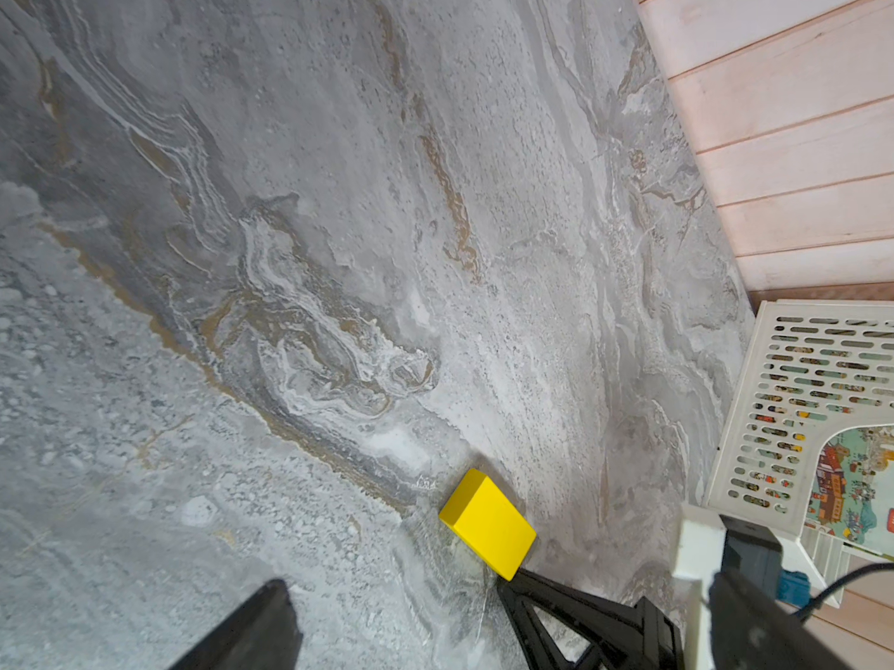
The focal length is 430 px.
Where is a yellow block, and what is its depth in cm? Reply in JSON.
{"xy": [481, 516], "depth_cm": 22.6}
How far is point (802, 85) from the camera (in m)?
0.320
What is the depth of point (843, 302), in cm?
46.0
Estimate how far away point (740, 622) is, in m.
0.082
